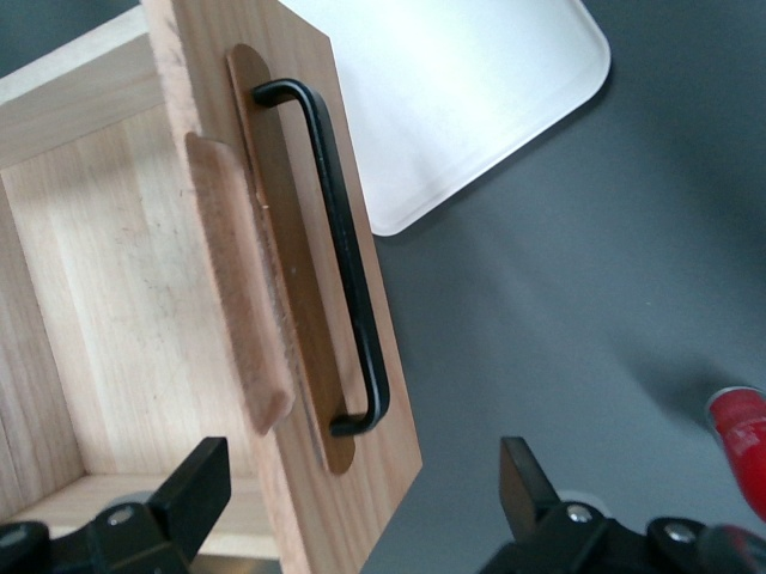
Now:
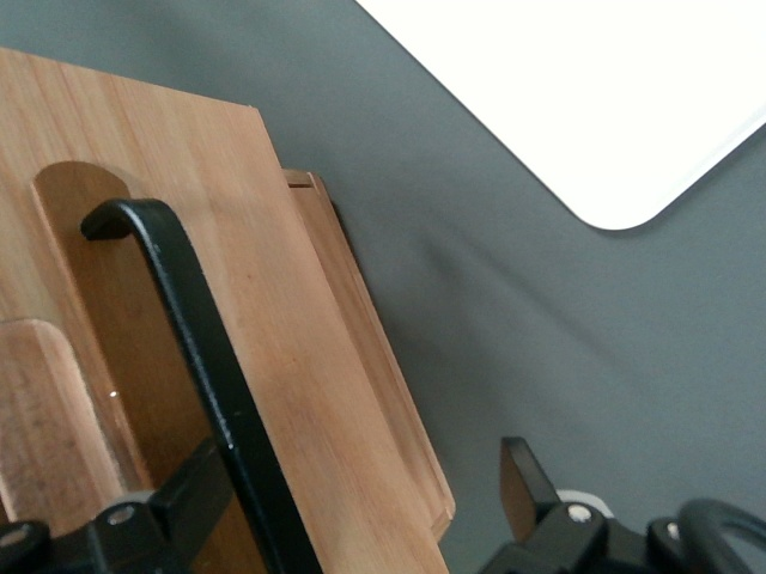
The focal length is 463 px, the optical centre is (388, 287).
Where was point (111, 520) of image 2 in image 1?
on the gripper
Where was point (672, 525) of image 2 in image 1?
on the gripper
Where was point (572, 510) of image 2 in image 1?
on the gripper
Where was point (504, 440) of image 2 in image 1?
on the gripper
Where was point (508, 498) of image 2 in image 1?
on the gripper
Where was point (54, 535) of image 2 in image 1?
on the gripper
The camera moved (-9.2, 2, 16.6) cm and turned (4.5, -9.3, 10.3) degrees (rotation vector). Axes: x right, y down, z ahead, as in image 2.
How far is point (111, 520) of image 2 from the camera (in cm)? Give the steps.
In image 1: it moves with the camera, so can't triangulate
Depth by eye ≈ 9.6 cm
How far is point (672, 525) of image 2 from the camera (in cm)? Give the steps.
In image 1: it moves with the camera, so can't triangulate
Depth by eye ≈ 9.1 cm
